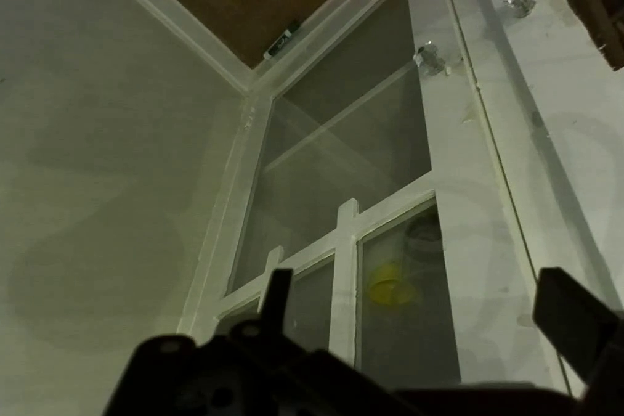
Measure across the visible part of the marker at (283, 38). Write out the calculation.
Real span ≈ 11.9 cm
Endpoints: (265, 59), (298, 22)
Apparent span = √((298 - 265)² + (59 - 22)²) = 50 px
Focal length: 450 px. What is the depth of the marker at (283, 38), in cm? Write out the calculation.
Depth = focal length · real span / apparent span = 450 · 11.9 / 50 = 107.1 cm
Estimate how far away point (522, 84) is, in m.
0.41
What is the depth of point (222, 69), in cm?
107.0
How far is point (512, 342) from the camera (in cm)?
29.6
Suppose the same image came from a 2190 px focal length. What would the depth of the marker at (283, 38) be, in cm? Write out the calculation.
Depth = focal length · real span / apparent span = 2190 · 11.9 / 50 = 521.2 cm
